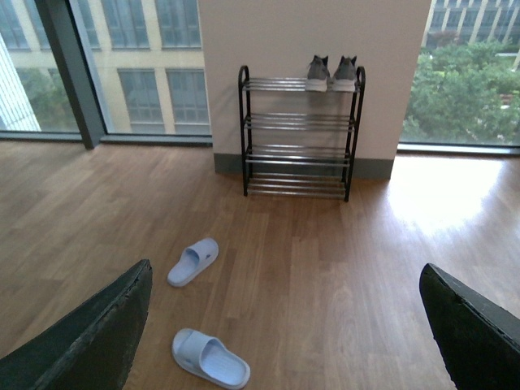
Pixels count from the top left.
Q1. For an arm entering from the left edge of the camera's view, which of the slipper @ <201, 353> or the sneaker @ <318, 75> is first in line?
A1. The slipper

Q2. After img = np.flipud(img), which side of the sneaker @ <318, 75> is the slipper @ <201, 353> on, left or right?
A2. Left

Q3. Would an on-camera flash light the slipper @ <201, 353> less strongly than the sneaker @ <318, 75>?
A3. No

